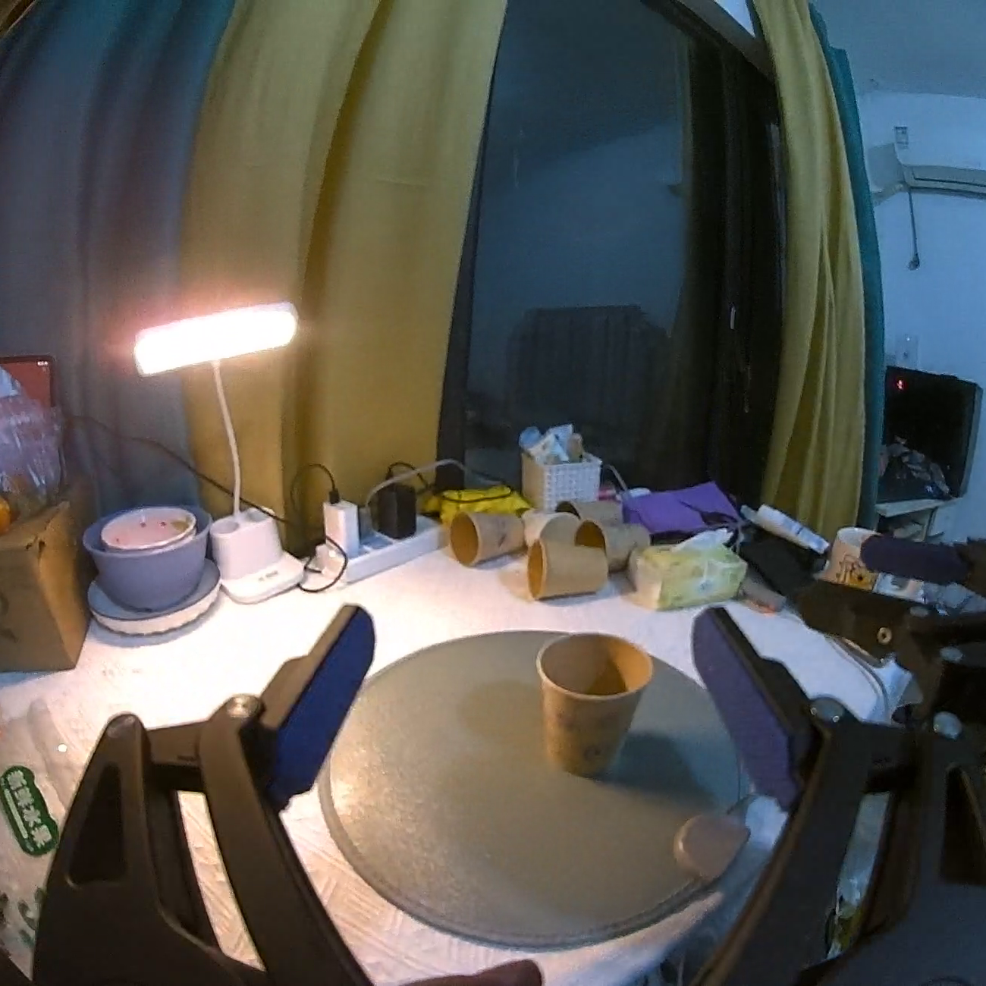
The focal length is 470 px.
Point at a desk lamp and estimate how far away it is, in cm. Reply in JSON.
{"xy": [256, 569], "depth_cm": 49.2}
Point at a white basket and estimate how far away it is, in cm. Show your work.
Location: (572, 481)
Opposite edges: (522, 482), (599, 480)
Apparent size = √((599 − 522)² + (482 − 480)²) = 77 px
Real size ≈ 11.9 cm
Depth = focal length × real size ÷ apparent size = 470 × 11.9 ÷ 77 = 72.6 cm
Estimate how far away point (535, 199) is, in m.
0.735
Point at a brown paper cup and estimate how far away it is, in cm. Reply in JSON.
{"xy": [593, 676], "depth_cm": 31.5}
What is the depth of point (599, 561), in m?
0.530
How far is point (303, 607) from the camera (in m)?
0.463
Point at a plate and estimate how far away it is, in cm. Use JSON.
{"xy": [189, 614], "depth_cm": 36.9}
